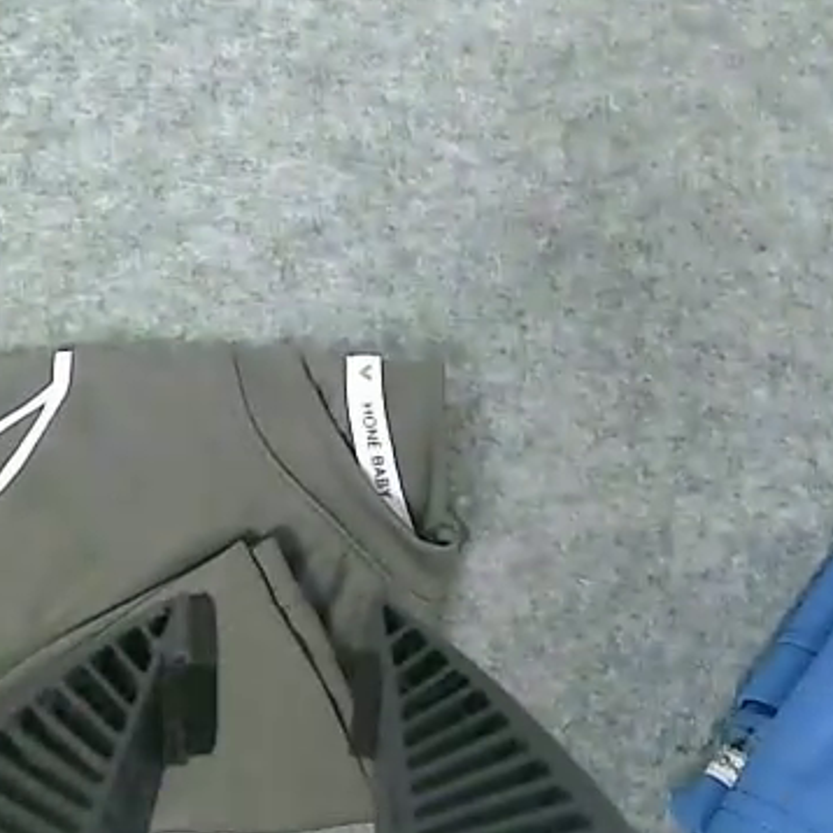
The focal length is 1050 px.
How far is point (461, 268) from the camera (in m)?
0.32
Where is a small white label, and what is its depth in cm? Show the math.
Position in the image: (364, 368)
Edges: (358, 354), (385, 500)
Size in the image = √((385 - 358)² + (500 - 354)²) = 148 px
Actual size ≈ 4.5 cm
Depth = focal length × actual size / size in the image = 1050 × 4.5 / 148 = 31.9 cm
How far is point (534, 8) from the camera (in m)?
0.33
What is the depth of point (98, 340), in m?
0.32
